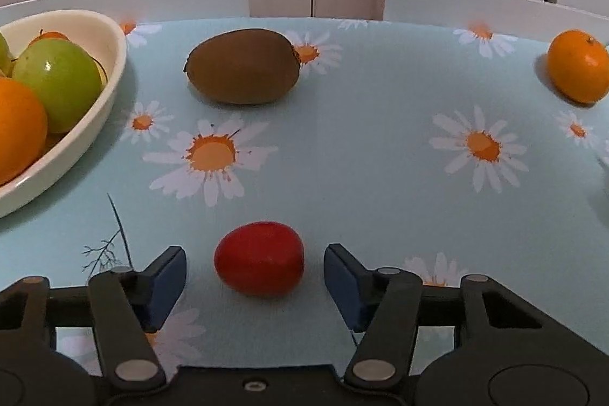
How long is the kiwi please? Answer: 6.7 cm
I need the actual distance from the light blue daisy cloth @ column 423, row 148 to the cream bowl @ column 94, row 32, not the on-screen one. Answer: 23.0 cm
